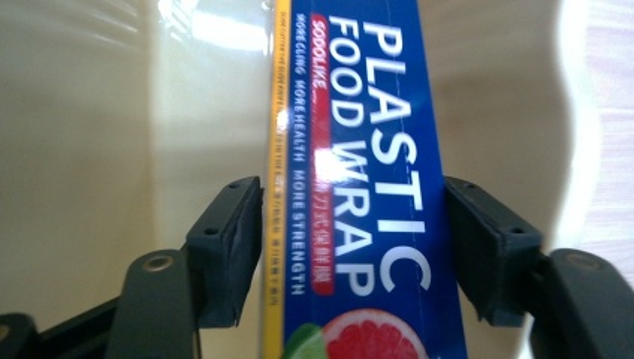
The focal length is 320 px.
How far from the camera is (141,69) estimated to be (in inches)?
7.34

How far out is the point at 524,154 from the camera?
0.854ft

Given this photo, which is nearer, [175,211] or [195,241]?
[195,241]

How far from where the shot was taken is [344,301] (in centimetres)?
7.4

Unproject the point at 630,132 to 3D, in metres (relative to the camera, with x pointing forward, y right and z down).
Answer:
(0.275, 0.269, -0.040)

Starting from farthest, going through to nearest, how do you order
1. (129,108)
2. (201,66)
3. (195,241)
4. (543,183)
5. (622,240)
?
(622,240) → (543,183) → (201,66) → (129,108) → (195,241)

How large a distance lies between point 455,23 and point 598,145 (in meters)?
0.172

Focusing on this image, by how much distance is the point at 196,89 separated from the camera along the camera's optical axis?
0.666 feet

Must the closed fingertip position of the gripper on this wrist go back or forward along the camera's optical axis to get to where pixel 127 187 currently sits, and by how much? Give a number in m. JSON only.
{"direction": "forward", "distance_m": 0.070}

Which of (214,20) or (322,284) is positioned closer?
(322,284)

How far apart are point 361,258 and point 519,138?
238 millimetres

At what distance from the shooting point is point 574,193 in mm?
282

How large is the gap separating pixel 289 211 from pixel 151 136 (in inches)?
6.28

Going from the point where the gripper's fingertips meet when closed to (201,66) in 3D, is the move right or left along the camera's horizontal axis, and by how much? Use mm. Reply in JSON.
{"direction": "left", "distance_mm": 82}

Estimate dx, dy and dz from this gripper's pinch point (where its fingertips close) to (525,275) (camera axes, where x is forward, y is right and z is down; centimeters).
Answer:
(-4.4, 3.4, 1.4)

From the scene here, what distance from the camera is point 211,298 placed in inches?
2.81

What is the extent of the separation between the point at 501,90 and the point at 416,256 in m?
0.215

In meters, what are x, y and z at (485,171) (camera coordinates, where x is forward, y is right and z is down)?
(0.258, 0.136, -0.006)

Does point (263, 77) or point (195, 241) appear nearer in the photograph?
point (195, 241)

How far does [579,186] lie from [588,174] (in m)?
0.012

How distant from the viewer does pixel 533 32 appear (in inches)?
9.22

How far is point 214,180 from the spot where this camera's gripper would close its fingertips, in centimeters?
13.3

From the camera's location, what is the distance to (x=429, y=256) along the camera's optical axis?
83mm

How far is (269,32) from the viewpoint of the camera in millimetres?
204

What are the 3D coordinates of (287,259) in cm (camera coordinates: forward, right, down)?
(7.6, -0.6, 1.9)

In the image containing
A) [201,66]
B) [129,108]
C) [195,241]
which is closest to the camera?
[195,241]
